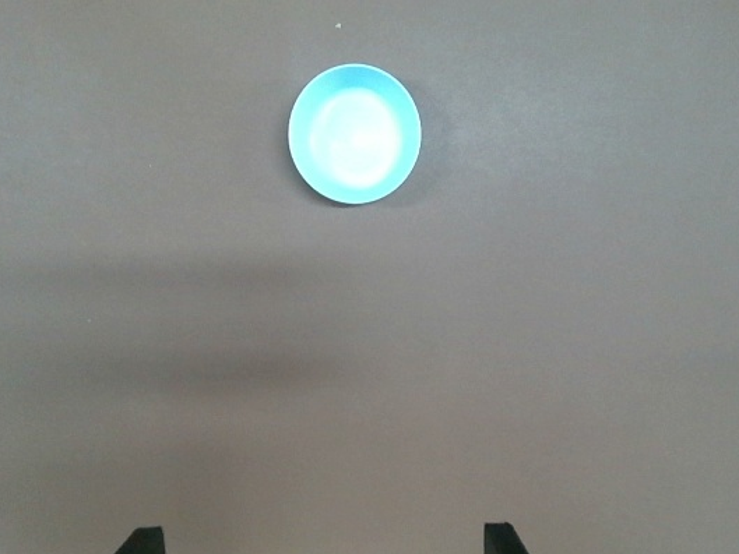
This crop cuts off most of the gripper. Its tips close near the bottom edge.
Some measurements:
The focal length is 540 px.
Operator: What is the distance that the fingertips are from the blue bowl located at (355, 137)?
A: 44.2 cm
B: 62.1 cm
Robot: A
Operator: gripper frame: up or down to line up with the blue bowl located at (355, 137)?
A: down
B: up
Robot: B
